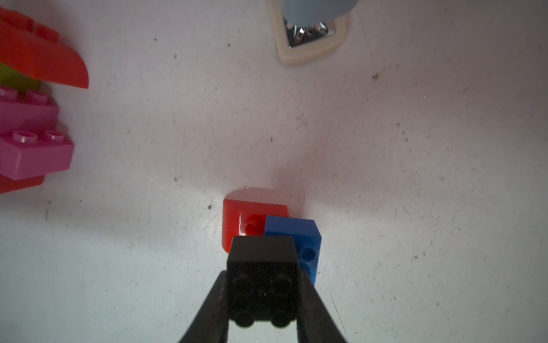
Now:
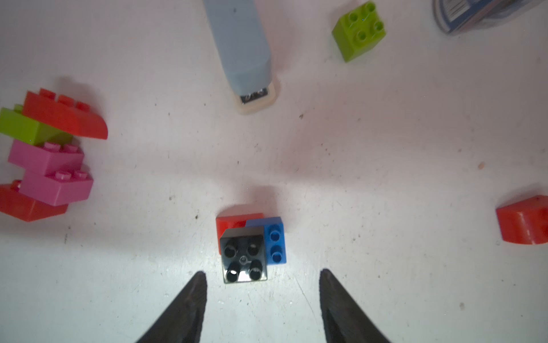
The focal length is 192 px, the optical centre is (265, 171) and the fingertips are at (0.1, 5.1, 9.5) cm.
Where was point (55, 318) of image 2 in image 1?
[45, 299]
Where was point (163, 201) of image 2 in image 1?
[166, 182]
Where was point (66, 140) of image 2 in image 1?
[29, 84]
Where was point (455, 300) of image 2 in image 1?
out of view
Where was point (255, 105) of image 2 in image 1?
[307, 52]
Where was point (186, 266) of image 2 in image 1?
[195, 264]
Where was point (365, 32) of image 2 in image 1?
out of view
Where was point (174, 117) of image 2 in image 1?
[182, 62]
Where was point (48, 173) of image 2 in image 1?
[2, 131]
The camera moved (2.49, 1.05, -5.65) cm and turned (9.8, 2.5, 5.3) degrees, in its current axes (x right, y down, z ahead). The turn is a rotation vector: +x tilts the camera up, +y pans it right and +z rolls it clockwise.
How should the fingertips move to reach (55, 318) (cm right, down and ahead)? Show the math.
Same point in image 1: (45, 299)
Lens distortion: small
Without the rotation = (45, 299) rotated by (-9.8, -2.5, -5.3) degrees = (3, 390)
Shift in y = 390 - 318 = 72 px
Pixels from centre = 390 - 171 = 219 px
Depth = (focal length * move down - pixels from centre * move ahead) / shift = (192 * 1.05 - 219 * (-5.65)) / 72 = (201.6 - (-1237.35)) / 72 = 1438.95 / 72 = 20.0 cm
Right of the camera ~ -22.0 cm
Down from the camera ~ 14.4 cm
From the fingertips = (right, down, depth) - fingertips = (-22.0, 14.4, 20.0) - (0.1, 5.1, 9.5) = (-22.1, 9.3, 10.5) cm
If I closed now, would that point be between the fingertips? no
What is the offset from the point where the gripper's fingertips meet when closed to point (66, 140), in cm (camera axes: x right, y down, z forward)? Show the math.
Same point in image 1: (29, 84)
Lens distortion: small
Without the rotation = (29, 84) rotated by (-9.8, -2.5, -5.3) degrees = (14, 139)
Shift in x = 14 - 66 = -52 px
Pixels from centre = 14 - 265 = -251 px
Depth = (focal length * move right - pixels from centre * move ahead) / shift = (192 * 2.49 - (-251) * (-5.65)) / (-52) = (478.08 - 1418.15) / (-52) = -940.07 / (-52) = 18.1 cm
Right of the camera ~ -18.9 cm
Down from the camera ~ -2.7 cm
From the fingertips = (right, down, depth) - fingertips = (-18.9, -2.7, 18.1) - (0.1, 5.1, 9.5) = (-19.0, -7.8, 8.6) cm
If I closed now, would that point be between the fingertips? no
